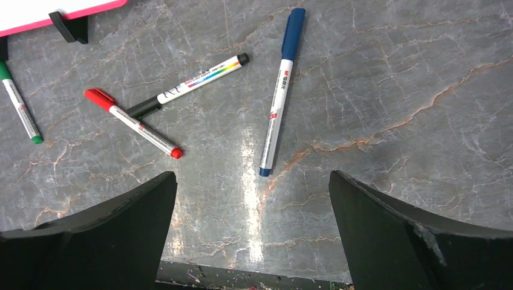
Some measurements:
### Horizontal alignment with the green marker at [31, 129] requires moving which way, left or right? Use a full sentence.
Horizontally, the green marker at [31, 129] is offset from the gripper to the left.

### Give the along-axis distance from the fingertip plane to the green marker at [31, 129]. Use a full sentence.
The approach-axis offset between the TCP and the green marker at [31, 129] is 14.4 cm.

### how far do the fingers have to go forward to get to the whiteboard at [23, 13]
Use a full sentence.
The whiteboard at [23, 13] lies ahead of the gripper tips, along the gripper axis, by 21.5 cm.

